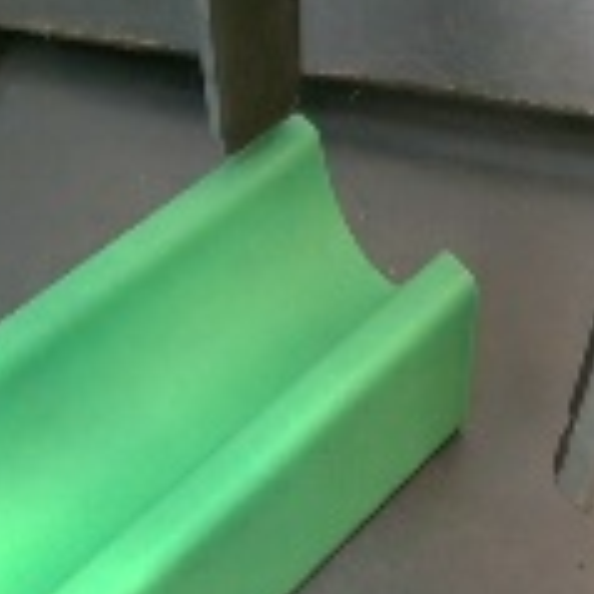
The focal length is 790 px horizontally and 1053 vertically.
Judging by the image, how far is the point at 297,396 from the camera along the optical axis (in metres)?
0.140

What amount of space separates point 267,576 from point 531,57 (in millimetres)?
135

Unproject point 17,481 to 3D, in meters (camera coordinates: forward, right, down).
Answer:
(0.152, -0.054, 0.027)

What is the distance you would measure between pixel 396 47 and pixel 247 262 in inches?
3.28

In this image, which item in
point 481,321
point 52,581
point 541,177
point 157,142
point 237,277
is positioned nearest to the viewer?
point 52,581

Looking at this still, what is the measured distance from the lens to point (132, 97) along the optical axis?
0.257 meters

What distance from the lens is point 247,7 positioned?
0.560ft

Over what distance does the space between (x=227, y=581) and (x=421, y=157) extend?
0.124 meters

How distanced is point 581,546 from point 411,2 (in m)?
0.127

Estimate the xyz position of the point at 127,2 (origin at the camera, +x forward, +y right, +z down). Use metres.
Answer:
(0.255, -0.052, -0.068)

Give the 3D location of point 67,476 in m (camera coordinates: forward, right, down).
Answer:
(0.153, -0.044, 0.026)

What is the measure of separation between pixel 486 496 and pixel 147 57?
0.534 ft

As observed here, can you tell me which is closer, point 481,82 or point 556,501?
point 556,501

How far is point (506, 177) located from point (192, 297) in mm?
100

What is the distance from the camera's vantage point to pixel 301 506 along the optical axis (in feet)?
0.469

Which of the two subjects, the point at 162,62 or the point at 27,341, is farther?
the point at 162,62

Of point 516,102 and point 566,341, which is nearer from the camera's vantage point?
point 566,341

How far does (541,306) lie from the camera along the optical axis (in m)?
0.193

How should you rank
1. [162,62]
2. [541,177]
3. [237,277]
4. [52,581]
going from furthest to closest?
[162,62] > [541,177] > [237,277] > [52,581]

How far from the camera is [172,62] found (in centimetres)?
26.3

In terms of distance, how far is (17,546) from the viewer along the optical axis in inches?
5.78

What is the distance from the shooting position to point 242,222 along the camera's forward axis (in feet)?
0.569

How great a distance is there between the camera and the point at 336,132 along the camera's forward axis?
238mm
